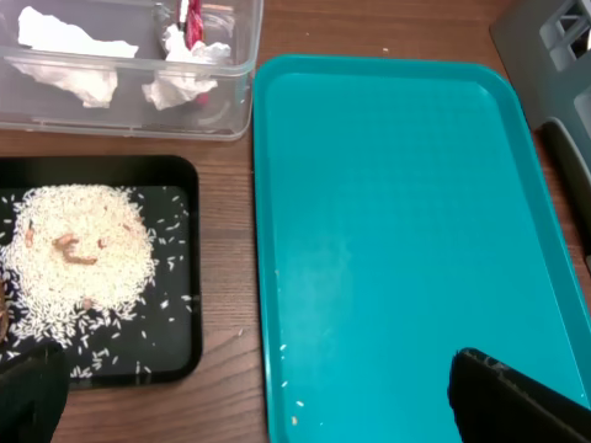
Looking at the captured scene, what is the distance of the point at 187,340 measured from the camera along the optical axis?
32.2 centimetres

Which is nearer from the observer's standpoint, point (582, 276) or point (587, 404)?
point (587, 404)

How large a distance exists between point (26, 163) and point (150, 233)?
117 mm

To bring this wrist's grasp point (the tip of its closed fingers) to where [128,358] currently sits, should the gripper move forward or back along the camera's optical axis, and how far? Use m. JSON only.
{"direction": "forward", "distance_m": 0.213}

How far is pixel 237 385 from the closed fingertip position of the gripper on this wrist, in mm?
250

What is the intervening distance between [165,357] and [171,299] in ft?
0.154

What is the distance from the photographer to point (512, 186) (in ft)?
1.462

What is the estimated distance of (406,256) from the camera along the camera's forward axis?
1.281ft

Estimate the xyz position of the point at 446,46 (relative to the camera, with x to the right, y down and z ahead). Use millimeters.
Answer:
(185, -217, 510)

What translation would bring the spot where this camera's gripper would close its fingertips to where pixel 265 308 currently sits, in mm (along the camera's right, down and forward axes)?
(-17, 39, 239)

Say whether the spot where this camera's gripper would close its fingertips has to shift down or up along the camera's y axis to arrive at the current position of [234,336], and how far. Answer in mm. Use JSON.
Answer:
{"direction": "down", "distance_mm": 63}

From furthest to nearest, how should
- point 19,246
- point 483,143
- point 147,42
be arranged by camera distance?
point 483,143, point 147,42, point 19,246

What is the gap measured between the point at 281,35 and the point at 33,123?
0.930 ft

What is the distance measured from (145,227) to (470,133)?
14.28 inches

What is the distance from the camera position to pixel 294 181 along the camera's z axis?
39.6 centimetres

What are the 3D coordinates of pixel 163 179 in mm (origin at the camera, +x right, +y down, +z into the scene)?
(-122, -39, 359)

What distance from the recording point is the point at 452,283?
0.390 metres

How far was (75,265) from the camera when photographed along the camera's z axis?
321 millimetres

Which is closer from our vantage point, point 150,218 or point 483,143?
point 150,218

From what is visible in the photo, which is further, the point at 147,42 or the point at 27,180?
the point at 147,42

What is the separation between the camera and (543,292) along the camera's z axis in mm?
405

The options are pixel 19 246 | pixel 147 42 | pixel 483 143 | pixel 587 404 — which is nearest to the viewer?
pixel 19 246

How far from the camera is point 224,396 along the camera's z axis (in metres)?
0.316

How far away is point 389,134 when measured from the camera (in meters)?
0.439

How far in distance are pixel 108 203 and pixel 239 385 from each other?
195 millimetres

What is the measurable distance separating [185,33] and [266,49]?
0.105 m

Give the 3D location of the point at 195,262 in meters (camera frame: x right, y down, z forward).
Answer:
(-0.088, 0.036, 0.343)
